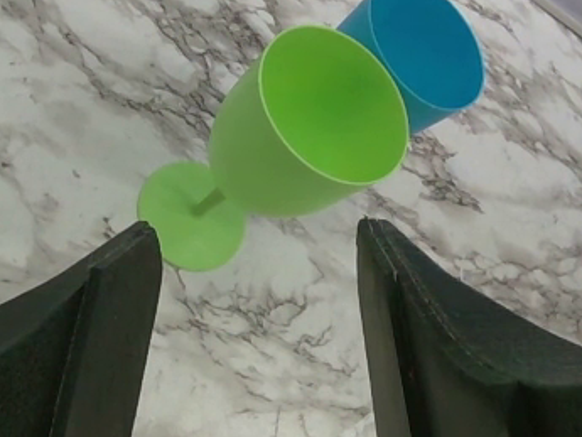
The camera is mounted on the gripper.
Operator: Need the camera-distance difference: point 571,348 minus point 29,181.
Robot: roughly -12.0 inches
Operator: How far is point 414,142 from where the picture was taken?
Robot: roughly 22.5 inches
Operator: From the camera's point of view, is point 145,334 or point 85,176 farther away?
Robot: point 85,176
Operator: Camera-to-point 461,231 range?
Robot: roughly 22.3 inches
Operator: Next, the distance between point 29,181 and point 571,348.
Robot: roughly 14.1 inches
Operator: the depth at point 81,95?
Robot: roughly 16.4 inches
